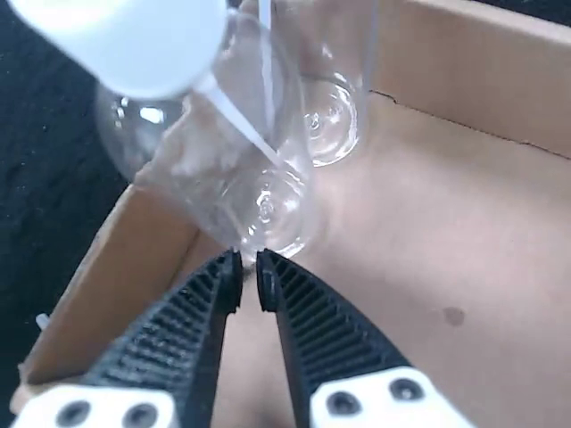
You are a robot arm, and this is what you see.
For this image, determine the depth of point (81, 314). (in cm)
Around 12.1 cm.

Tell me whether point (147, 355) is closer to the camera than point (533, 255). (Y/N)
Y

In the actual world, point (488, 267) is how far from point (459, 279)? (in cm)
I'd say 1.1 cm.

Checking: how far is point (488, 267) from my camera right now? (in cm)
That's 14.2 cm.

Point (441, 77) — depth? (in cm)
It's roughly 13.7 cm from the lens.

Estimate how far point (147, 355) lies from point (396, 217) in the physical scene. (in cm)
My estimate is 10.0 cm.

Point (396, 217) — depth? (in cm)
I'd say 15.2 cm.

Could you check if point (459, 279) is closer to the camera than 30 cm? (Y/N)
Y

